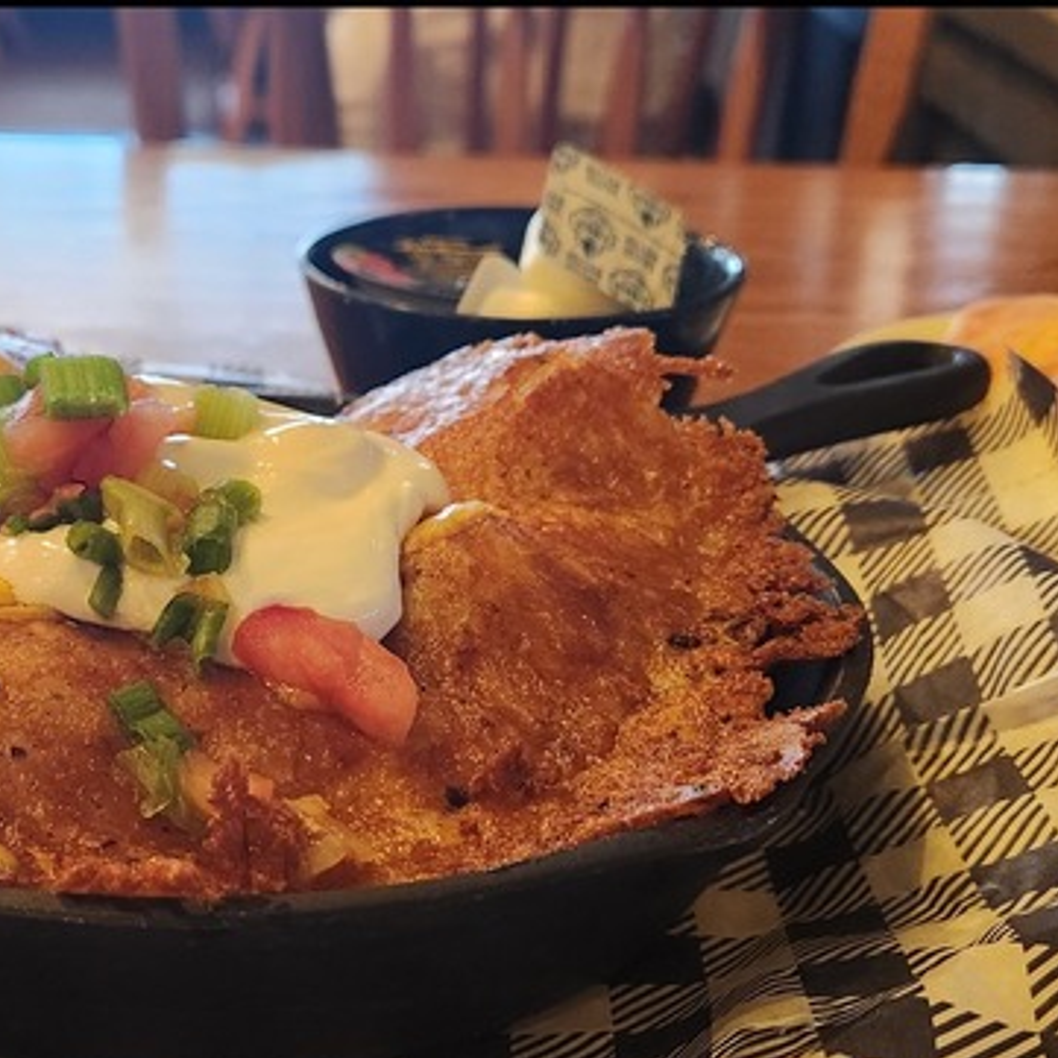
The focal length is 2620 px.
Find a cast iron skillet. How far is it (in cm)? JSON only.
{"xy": [291, 942], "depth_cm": 32.8}
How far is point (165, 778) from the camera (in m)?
0.346
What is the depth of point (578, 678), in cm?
38.1
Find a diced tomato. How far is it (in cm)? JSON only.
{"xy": [332, 669], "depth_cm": 36.1}
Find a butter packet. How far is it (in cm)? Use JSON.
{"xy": [587, 247], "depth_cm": 57.3}
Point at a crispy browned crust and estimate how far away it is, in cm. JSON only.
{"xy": [7, 707], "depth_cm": 35.3}
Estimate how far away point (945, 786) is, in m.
0.422
